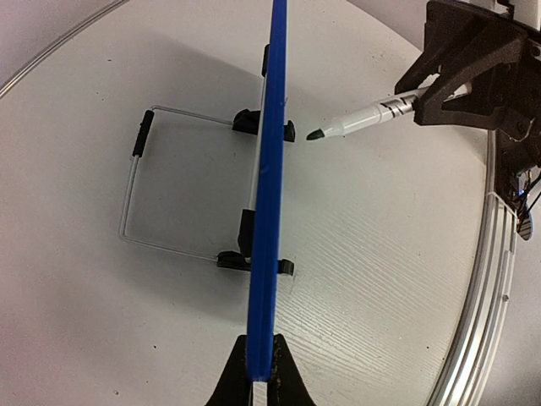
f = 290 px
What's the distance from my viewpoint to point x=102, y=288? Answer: Depth: 23.8cm.
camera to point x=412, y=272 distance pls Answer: Estimated at 31.8cm.
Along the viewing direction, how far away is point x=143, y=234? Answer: 26.6cm or so.
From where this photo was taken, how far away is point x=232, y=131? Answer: Depth: 33.0cm.
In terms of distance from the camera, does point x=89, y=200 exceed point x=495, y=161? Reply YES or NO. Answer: NO
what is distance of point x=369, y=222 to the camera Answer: I'd estimate 32.9cm.
